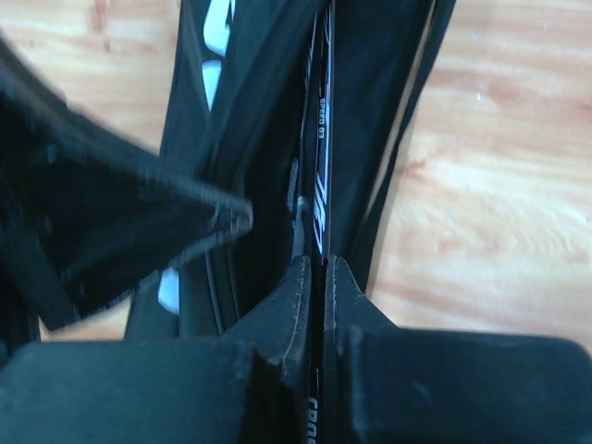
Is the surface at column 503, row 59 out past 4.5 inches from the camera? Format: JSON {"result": true}
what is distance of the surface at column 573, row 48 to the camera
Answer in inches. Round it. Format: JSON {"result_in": 9}
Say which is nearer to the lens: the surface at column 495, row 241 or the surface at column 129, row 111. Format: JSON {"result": "surface at column 495, row 241"}
